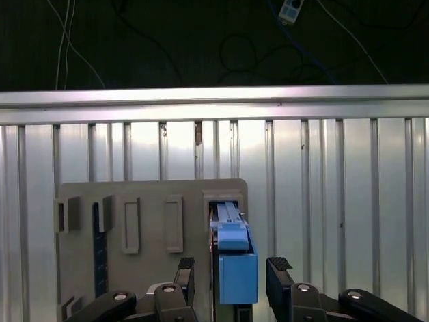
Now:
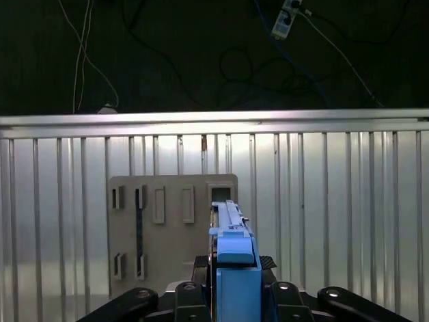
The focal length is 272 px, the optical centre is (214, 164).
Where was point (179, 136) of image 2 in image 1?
[162, 123]
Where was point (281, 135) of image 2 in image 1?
[311, 121]
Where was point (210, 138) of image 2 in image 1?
[207, 126]
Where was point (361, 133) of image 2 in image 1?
[427, 119]
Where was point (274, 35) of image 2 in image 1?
[282, 19]
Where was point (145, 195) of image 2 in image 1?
[110, 212]
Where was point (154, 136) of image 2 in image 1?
[124, 123]
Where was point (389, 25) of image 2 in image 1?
[410, 8]
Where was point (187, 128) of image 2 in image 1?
[174, 111]
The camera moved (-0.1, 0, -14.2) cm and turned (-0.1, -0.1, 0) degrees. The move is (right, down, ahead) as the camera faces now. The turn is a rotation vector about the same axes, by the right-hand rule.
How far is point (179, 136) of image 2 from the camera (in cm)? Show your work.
Same point in image 1: (162, 123)
Lens distortion: small
With the camera's turn undone = (162, 123) rotated by (0.1, 0.1, 0) degrees = (162, 123)
Disparity in x = 162 - 179 = -17 px
Pixels from centre = 162 - 214 = -52 px
Depth = (focal length * move right - pixels from centre * move ahead) / disparity = (272 * (-0.1) - (-52) * (-14.2)) / (-17) = (-27.2 - 738.4) / (-17) = -765.6 / (-17) = 45.0 cm
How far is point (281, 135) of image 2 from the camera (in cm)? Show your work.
Same point in image 1: (311, 121)
Lens distortion: small
With the camera's turn undone = (311, 121) rotated by (0.1, 0.1, 0) degrees = (312, 120)
Disparity in x = 312 - 281 = 31 px
Pixels from centre = 312 - 214 = 98 px
Depth = (focal length * move right - pixels from centre * move ahead) / disparity = (272 * (-0.1) - 98 * (-14.2)) / 31 = (-27.2 - (-1391.6)) / 31 = 1364.4 / 31 = 44.0 cm
